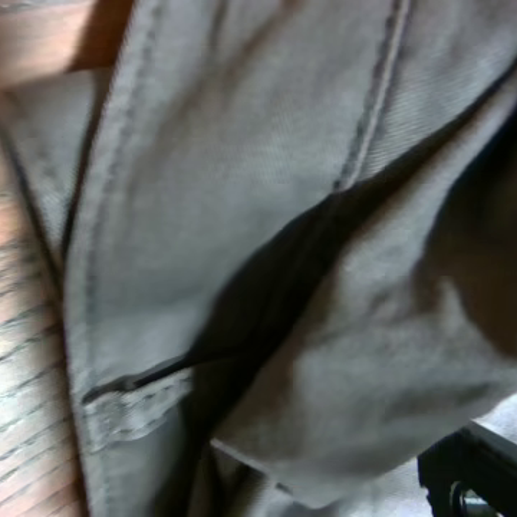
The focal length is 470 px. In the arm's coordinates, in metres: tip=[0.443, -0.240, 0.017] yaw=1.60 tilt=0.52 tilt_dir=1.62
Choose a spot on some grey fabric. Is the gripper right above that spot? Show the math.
Grey fabric: at (352, 208)
Where the gripper would land: (167, 382)
Error right in the image ≈ 0.039 m
Error up in the image ≈ 0.039 m
Image right, in the arm's axes = (cos(yaw), sin(yaw)) = (cos(1.60), sin(1.60)) = (-0.029, 1.000)
Image up, in the arm's axes = (-sin(yaw), cos(yaw)) = (-1.000, -0.029)
Move = error right · image right + error up · image up = 0.039 · (-0.029, 1.000) + 0.039 · (-1.000, -0.029) = (-0.040, 0.038) m
Goal = tip + move = (0.443, -0.240) + (-0.040, 0.038) = (0.403, -0.202) m
Length of the move = √((-0.040)² + 0.038²) = 0.055 m
Lined up (within 0.02 m)? 0.055 ≥ 0.02, so no
